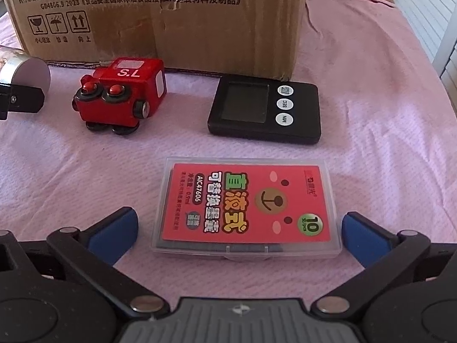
After mirroring the image left-to-right, would the red toy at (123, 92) sit to the left or right of the black timer?
(A) left
(B) right
Answer: (B)
If the black timer drifted to the left in the image, would it gain clearance from the red toy?
(A) no
(B) yes
Answer: (A)
